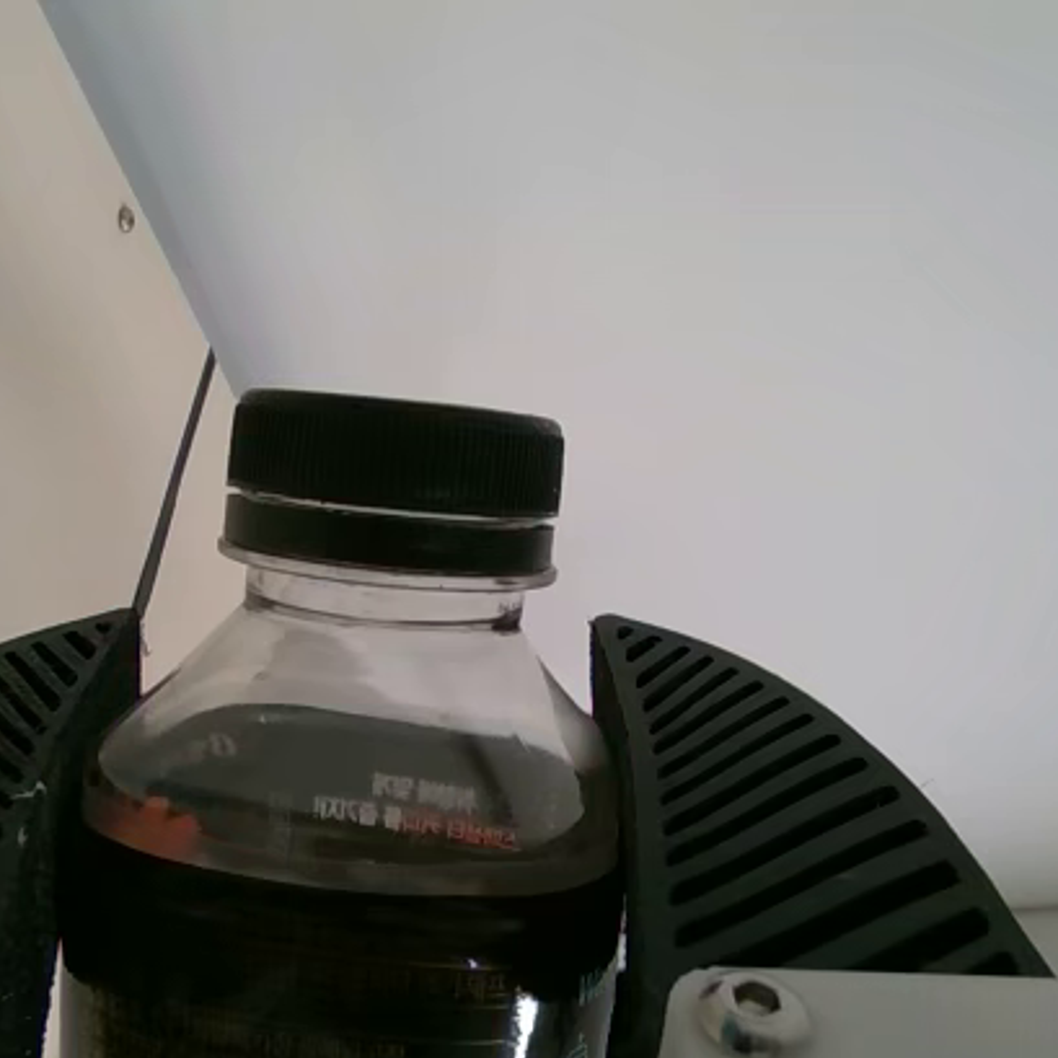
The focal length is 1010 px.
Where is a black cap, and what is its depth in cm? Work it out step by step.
Position in the image: (422, 466)
Opposite edges: (385, 570), (402, 402)
Apparent size = √((402 − 385)² + (570 − 402)²) = 169 px
True size ≈ 1.7 cm
Depth = focal length × true size ÷ apparent size = 1010 × 1.7 ÷ 169 = 10.2 cm
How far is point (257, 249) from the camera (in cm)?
60.0
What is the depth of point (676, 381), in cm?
62.6
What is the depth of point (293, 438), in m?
0.103
